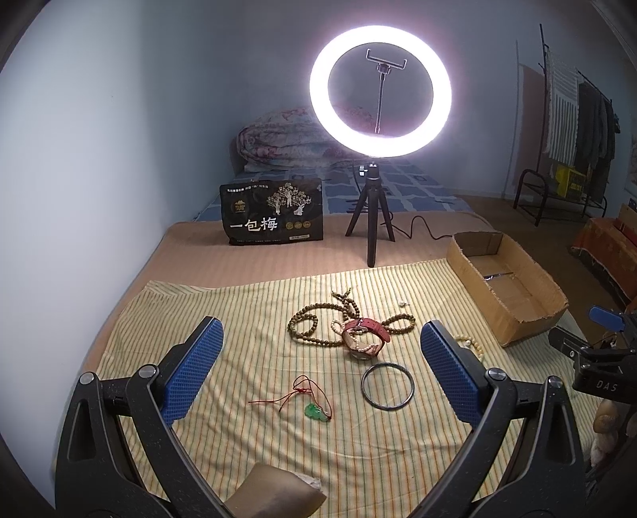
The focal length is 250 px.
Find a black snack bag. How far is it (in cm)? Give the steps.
Position in the image: (262, 211)
Edge pixels: (221, 213), (322, 210)
Size in pixels = sqrt((322 - 221)^2 + (213 - 210)^2) = 101 px
True size: about 23.7 cm
Distance from the camera = focal length * true size / size in pixels = 250 * 23.7 / 101 = 58.7 cm
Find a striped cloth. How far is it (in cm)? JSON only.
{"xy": [381, 445], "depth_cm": 20.9}
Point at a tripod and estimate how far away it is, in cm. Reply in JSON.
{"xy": [372, 193], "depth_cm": 48.1}
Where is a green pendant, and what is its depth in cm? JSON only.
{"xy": [313, 411], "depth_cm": 25.3}
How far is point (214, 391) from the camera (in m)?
0.27
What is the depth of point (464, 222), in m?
0.66
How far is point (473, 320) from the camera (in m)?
0.35
